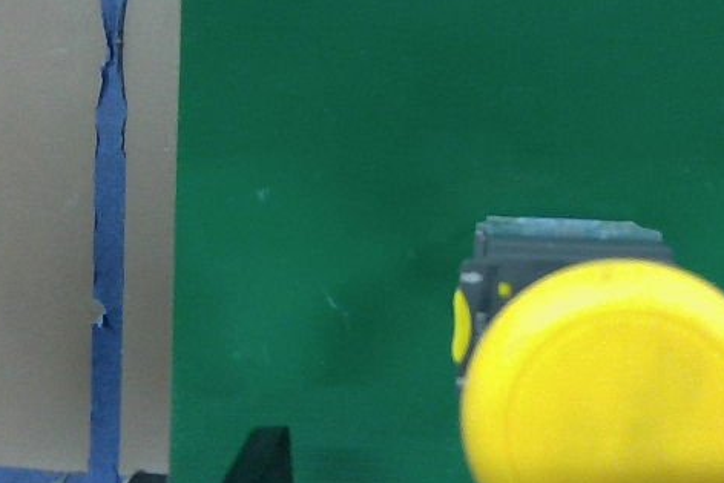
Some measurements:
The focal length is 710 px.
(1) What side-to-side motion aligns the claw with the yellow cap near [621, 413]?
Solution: Something like 14 mm to the right.
